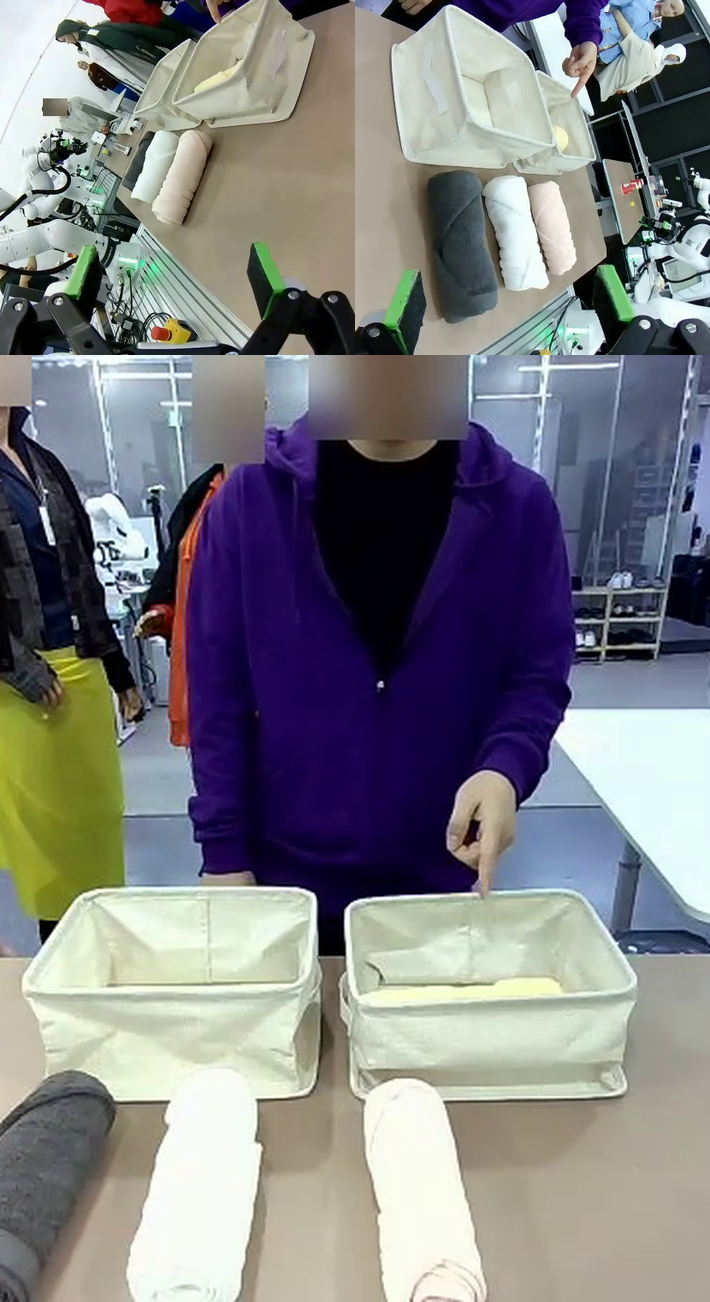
Q1. Does the camera see pixel (642, 287) from a shorter distance than the grey towel near (461, 240)?
A1. nope

Q2. nearer the camera? pixel (614, 316) or pixel (404, 115)
A2. pixel (614, 316)

Q3. Check whether the distance from the camera to pixel (419, 259) is below 0.52 m.
A3. yep

